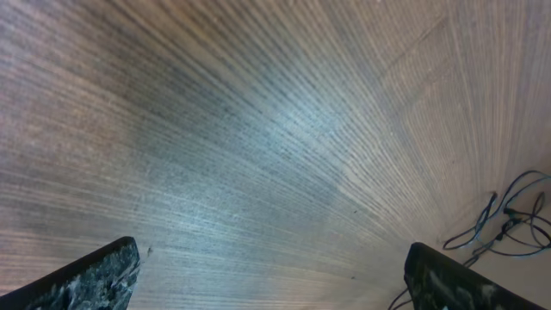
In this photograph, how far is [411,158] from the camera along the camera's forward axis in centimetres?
21.3

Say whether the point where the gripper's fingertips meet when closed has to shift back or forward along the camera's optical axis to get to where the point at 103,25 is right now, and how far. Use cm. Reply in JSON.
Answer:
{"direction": "back", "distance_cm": 1.8}

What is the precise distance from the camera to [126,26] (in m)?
0.080

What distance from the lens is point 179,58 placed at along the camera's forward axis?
0.300 ft

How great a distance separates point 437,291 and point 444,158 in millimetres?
196

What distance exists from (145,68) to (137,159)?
0.037 metres

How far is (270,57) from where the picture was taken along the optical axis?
0.349ft

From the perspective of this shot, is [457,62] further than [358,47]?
Yes

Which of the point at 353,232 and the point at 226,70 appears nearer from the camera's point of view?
the point at 226,70

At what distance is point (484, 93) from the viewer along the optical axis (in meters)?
0.203

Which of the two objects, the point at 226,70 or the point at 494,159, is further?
the point at 494,159

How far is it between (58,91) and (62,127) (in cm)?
1.3

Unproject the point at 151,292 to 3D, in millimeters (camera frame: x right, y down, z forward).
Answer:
(-75, 81, 165)

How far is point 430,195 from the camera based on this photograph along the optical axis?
0.925 ft

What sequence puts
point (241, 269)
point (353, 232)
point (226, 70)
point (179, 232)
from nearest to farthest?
point (226, 70)
point (179, 232)
point (241, 269)
point (353, 232)

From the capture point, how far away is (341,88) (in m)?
0.134

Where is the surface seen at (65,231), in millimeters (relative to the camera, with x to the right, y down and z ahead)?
(-85, 31, 112)

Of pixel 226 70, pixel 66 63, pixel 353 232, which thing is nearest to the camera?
pixel 66 63

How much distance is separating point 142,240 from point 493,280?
989 millimetres

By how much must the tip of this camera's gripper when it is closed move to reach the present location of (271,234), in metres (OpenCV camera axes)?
(-0.002, 0.019, 0.091)

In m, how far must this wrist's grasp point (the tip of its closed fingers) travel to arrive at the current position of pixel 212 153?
0.051

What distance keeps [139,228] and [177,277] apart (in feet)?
0.182

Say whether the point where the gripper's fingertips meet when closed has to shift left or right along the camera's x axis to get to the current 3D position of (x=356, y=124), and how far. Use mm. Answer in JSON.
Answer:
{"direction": "right", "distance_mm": 46}

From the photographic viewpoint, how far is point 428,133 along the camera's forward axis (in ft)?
0.656

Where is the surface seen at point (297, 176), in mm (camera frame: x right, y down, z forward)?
(12, 12, 161)

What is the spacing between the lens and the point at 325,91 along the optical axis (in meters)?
0.130

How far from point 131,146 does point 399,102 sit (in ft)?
0.461
